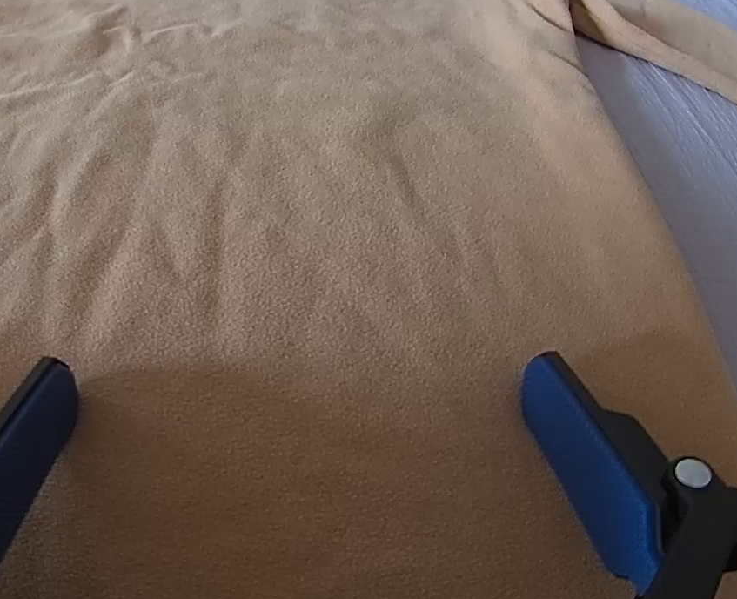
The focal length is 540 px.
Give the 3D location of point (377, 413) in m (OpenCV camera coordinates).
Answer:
(0.002, 0.025, 0.114)

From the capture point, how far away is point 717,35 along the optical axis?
0.265 meters

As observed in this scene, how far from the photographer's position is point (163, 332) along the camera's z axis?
0.120 metres

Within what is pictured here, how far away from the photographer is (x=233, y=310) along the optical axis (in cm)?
12.6

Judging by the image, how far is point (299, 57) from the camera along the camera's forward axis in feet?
0.648

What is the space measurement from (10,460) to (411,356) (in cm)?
8.7

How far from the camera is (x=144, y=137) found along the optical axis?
162 mm

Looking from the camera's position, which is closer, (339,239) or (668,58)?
(339,239)

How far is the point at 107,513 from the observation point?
93mm

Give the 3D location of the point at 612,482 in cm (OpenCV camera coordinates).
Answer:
(4.1, 3.1, 7.9)

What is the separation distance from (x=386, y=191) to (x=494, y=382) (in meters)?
0.066

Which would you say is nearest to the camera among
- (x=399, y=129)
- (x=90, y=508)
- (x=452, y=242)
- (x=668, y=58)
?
(x=90, y=508)

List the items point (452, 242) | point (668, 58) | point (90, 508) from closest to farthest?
point (90, 508)
point (452, 242)
point (668, 58)

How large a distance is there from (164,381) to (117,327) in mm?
20

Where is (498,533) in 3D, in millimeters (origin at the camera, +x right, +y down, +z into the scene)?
(27, 48, 100)

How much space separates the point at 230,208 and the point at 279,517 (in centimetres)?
8.6

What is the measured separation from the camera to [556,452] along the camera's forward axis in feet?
0.330

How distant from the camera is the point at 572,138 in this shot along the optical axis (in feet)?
0.570

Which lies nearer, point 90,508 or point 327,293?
point 90,508

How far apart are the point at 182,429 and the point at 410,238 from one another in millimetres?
77

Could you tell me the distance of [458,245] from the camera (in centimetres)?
14.5

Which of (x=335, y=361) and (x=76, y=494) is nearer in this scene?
(x=76, y=494)

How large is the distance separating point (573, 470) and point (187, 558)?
7.4 centimetres
